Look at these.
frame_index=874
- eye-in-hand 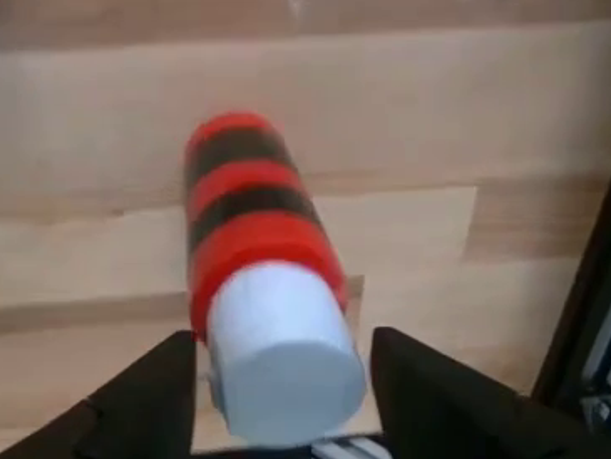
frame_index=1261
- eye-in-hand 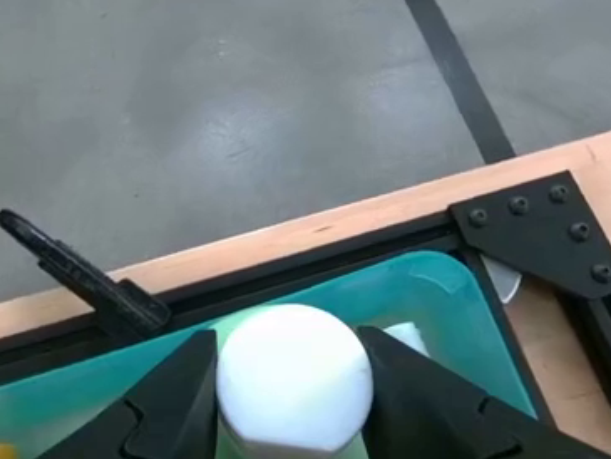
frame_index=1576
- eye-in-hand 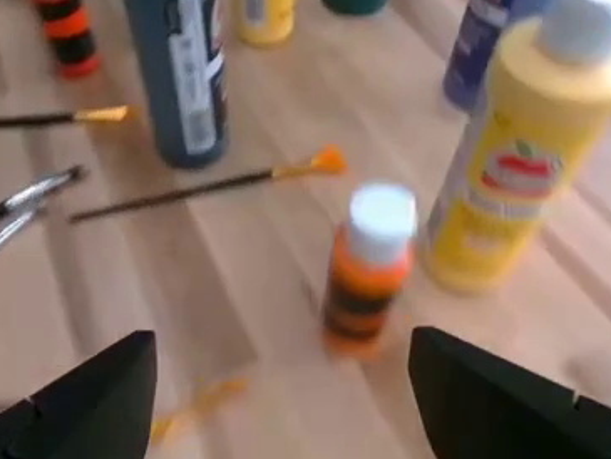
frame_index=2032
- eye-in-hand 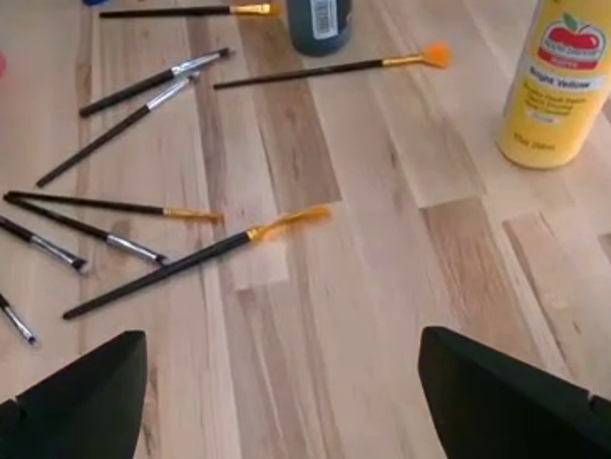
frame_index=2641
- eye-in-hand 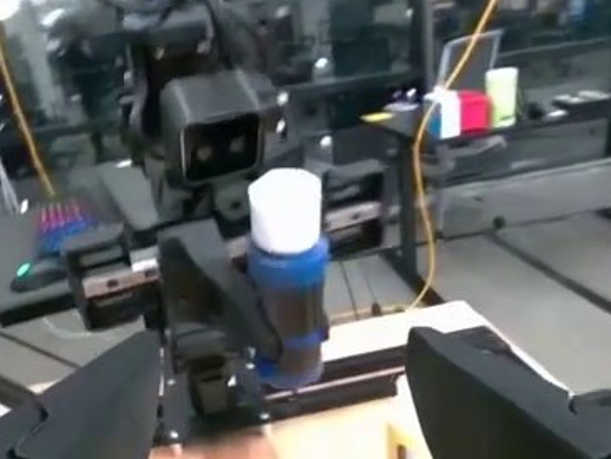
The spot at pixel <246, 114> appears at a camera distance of 27cm.
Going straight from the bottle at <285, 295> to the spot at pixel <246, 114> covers 10cm.
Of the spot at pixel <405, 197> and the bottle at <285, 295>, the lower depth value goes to the bottle at <285, 295>.
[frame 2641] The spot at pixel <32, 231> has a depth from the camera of 113cm.
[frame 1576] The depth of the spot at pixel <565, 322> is 30cm.
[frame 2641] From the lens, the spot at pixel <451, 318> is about 83cm away.
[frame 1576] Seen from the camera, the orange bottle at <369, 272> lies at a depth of 23cm.
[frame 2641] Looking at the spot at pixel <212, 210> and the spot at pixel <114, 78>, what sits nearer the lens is the spot at pixel <212, 210>.
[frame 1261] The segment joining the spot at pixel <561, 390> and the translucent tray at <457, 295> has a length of 8cm.
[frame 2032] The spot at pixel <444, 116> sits 39cm from the camera.
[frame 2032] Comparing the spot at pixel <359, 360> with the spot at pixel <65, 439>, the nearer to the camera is the spot at pixel <65, 439>.
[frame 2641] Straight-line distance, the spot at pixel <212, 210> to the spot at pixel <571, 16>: 445cm.
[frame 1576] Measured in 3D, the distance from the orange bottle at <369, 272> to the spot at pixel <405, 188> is 14cm.
